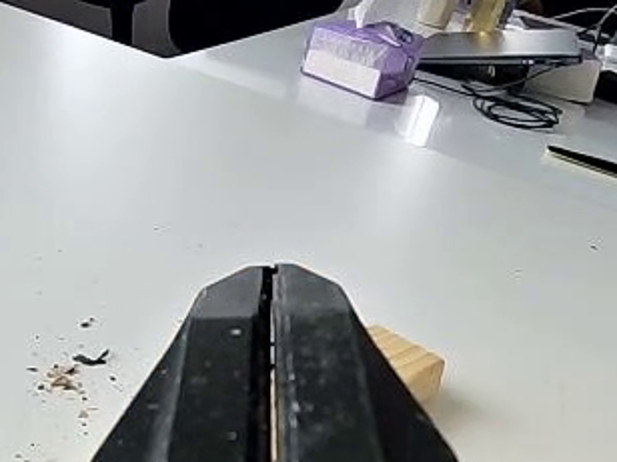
Less than 0.57 metres between the lens and pixel column 41, row 137? (Y/N)
Y
How far is pixel column 405, row 59 located from pixel column 281, row 353? Reply in plain English.
About 0.669 metres apart.
What's the distance between pixel column 527, row 261 and pixel column 159, row 317? Reply in plain English.
The distance is about 0.253 metres.
Please compute the straight-line distance between pixel column 479, row 453 and pixel column 191, row 195. Reply in plain English.
Looks like 0.215 metres.
Does pixel column 527, row 261 appear closer to the camera than pixel column 479, row 453 in this picture? (Y/N)
N
